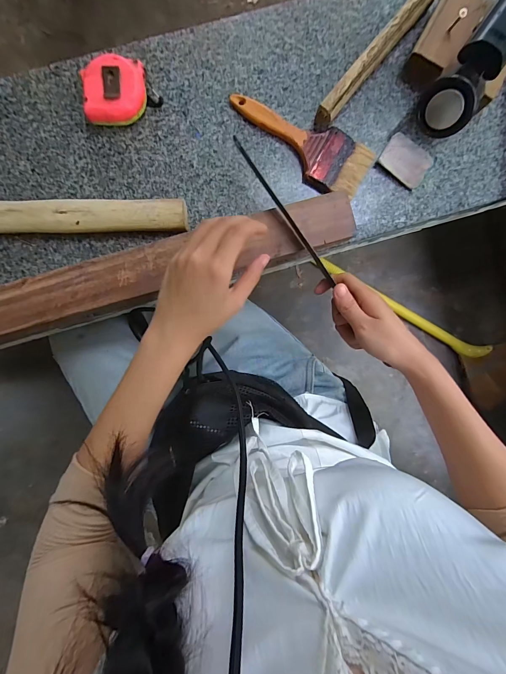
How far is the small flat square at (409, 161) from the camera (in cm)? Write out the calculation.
Opposite edges: (385, 146), (424, 176)
True span ≈ 6.1 cm
Span in pixels = √((424 − 385)² + (176 − 146)²) = 49 px
Focal length ≈ 310 px
Distance from the camera = focal length × true span / span in pixels = 310 × 6.1 / 49 = 38.6 cm
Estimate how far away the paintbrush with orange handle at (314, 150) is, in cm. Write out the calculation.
Opposite edges: (229, 98), (363, 180)
True span ≈ 19.2 cm
Span in pixels = √((363 − 229)² + (180 − 98)²) = 157 px
Distance from the camera = focal length × true span / span in pixels = 310 × 19.2 / 157 = 37.9 cm
